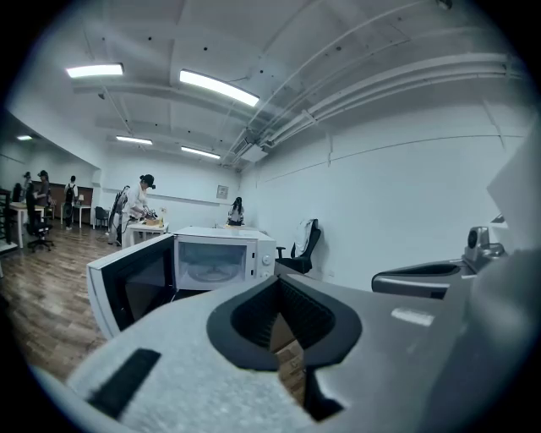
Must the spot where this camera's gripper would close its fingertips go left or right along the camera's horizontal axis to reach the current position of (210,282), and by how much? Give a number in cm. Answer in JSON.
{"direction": "left", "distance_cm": 27.7}

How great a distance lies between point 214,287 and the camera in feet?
1.52

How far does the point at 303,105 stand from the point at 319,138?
0.80m

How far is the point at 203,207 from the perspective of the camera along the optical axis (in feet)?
14.64

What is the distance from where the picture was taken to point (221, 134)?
3247mm

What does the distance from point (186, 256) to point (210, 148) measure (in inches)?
163.06

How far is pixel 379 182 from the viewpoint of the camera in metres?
1.30

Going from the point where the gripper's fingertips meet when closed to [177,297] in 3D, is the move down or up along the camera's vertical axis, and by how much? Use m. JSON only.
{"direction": "down", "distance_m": 0.254}

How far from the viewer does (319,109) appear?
5.192 feet

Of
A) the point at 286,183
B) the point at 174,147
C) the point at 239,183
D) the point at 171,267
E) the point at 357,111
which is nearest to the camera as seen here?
the point at 171,267

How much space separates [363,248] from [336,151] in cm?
150.4

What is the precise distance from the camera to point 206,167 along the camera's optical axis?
14.552ft

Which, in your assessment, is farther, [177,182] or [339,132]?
[177,182]

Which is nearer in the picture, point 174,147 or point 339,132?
point 339,132

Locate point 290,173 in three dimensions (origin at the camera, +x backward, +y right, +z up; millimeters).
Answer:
(-2695, 353, 893)

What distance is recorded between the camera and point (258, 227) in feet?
11.57

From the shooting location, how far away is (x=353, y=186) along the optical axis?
158.2 cm

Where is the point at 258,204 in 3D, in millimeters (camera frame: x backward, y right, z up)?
(-3673, -459, 307)

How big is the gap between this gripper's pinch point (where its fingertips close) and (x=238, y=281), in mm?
508

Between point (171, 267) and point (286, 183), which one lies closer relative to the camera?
point (171, 267)

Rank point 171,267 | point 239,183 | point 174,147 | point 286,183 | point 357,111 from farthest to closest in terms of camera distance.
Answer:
point 239,183, point 174,147, point 286,183, point 357,111, point 171,267

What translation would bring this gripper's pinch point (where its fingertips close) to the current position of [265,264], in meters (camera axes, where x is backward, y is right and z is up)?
(-0.400, -0.046, -0.153)

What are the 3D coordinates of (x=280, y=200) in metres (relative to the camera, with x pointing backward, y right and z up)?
(-2.871, 0.139, 0.335)

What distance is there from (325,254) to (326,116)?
212.4cm

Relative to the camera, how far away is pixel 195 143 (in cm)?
328.3

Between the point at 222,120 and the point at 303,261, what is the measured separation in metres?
3.58

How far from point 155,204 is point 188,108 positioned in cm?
329.6
